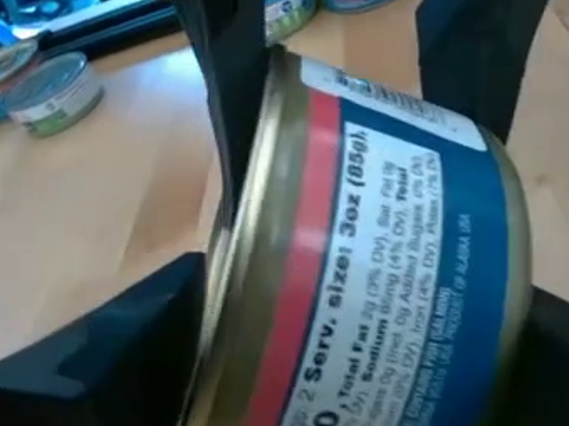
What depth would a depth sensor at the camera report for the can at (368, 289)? 0.074 m
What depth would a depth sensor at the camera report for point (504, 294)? 0.078 m
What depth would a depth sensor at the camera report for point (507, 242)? 0.079 m
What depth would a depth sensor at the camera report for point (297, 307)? 0.072 m
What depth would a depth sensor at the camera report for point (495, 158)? 0.087 m
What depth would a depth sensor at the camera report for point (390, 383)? 0.075 m
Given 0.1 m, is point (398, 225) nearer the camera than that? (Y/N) Y
